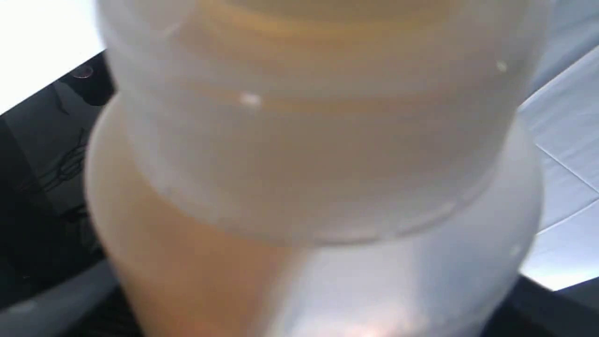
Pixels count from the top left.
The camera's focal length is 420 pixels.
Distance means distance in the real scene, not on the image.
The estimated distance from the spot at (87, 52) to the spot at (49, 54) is 1 inch.
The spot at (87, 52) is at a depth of 12 inches.
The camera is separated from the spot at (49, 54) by 11 inches.
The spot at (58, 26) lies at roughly 10 inches from the camera.
